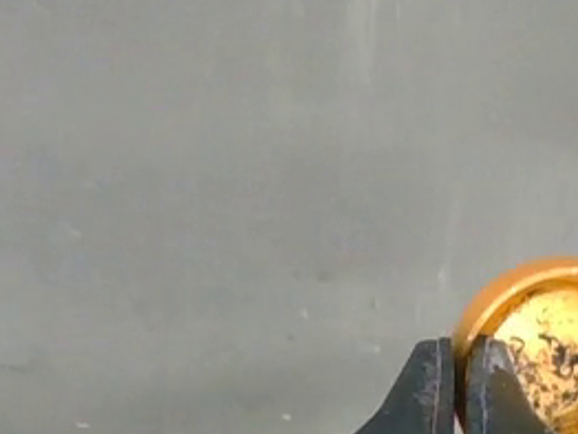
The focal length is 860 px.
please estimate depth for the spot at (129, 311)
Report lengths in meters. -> 0.272 m
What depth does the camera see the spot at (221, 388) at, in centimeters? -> 27.3 cm
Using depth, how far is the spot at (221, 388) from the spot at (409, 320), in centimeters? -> 6.2 cm
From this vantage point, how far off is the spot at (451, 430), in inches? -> 4.0 in
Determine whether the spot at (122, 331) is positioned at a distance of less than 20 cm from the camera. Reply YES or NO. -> NO
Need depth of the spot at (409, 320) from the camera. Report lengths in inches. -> 10.7 in
